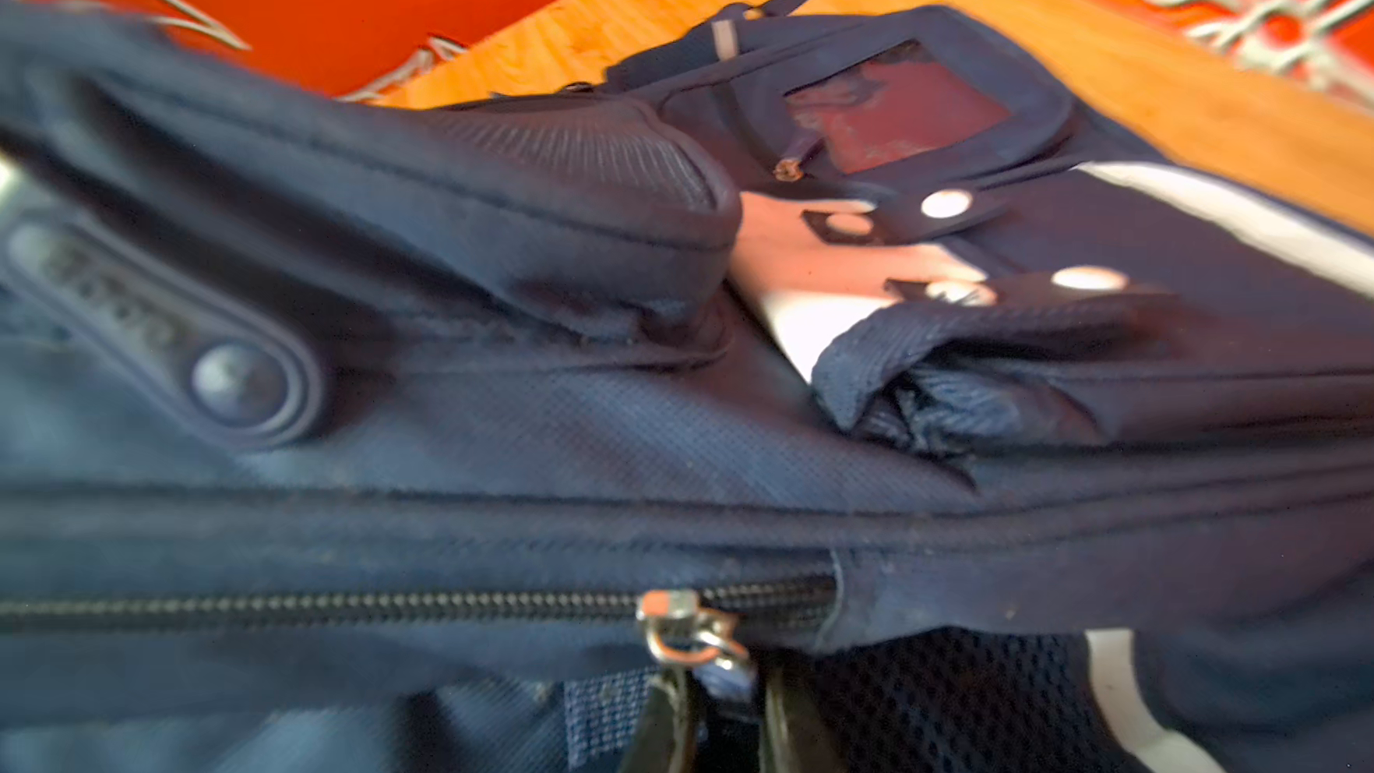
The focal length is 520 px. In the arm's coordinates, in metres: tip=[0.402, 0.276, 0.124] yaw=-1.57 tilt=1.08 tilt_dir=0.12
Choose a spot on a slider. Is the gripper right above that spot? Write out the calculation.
Slider: at (674, 612)
Spot straight below the gripper: (724, 666)
Error right in the image ≈ 0.002 m
Error up in the image ≈ 0.002 m
Image right, in the arm's axes = (cos(yaw), sin(yaw)) = (cos(-1.57), sin(-1.57)) = (0.001, -1.000)
Image up, in the arm's axes = (-sin(yaw), cos(yaw)) = (1.000, 0.001)
Move = error right × image right + error up × image up = 0.002 × (0.001, -1.000) + 0.002 × (1.000, 0.001) = (0.002, -0.002) m
New position = tip + move = (0.402, 0.276) + (0.002, -0.002) = (0.404, 0.274) m
Distance to move = √(0.002² + (-0.002)²) = 0.003 m
Lined up (within 0.02 m)? 0.003 < 0.02, so yes
